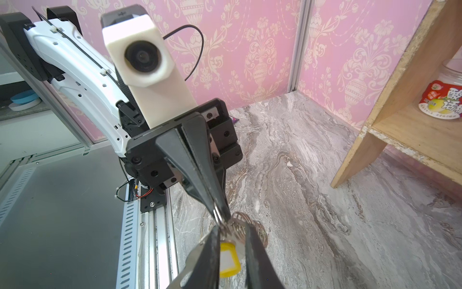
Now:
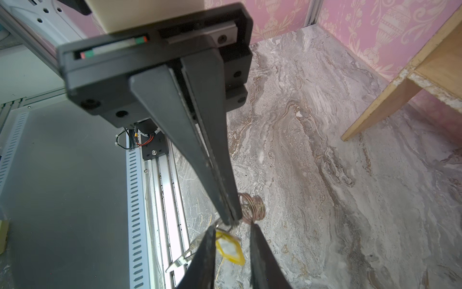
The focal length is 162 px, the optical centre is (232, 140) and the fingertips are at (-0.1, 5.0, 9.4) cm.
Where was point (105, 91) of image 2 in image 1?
[144, 150]
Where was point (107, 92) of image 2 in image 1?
[145, 151]
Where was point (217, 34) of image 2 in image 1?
[206, 113]
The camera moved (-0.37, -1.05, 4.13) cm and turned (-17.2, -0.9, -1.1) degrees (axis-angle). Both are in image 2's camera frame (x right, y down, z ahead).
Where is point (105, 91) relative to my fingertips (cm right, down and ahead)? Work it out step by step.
In image 1: (144, 150)
Lens distortion: small
Corrected for the turn = (144, 150) rotated by (17.2, 0.9, 1.1) degrees = (145, 99)
Shift in x = 145 - 105 = 40 px
Pixels from centre = 145 - 232 = -87 px
Depth = (focal length * move right - pixels from centre * move ahead) / shift = (162 * (-0.37) - (-87) * 4.13) / 40 = (-59.94 - (-359.31)) / 40 = 299.37 / 40 = 7.5 cm
Right of the camera ≈ -5.8 cm
Down from the camera ≈ -2.1 cm
Offset = (right, down, depth) - fingertips = (-5.8, -2.1, 7.5) - (-0.1, 5.0, 9.4) = (-5.7, -7.1, -1.9) cm
Between the fingers? no
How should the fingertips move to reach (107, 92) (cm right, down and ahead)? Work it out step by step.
In image 1: (145, 151)
Lens distortion: small
Corrected for the turn = (145, 151) rotated by (17.2, 0.9, 1.1) degrees = (146, 100)
Shift in x = 146 - 107 = 39 px
Pixels from centre = 146 - 232 = -86 px
Depth = (focal length * move right - pixels from centre * move ahead) / shift = (162 * (-0.37) - (-86) * 4.13) / 39 = (-59.94 - (-355.18)) / 39 = 295.24 / 39 = 7.6 cm
Right of the camera = (x - centre x) * depth / focal length = (107 - 232) * 7.6 / 162 = -5.9 cm
Down from the camera = (y - centre y) * depth / focal length = (92 - 140) * 7.6 / 162 = -2.3 cm
Offset = (right, down, depth) - fingertips = (-5.9, -2.3, 7.6) - (-0.1, 5.0, 9.4) = (-5.8, -7.3, -1.8) cm
Between the fingers? no
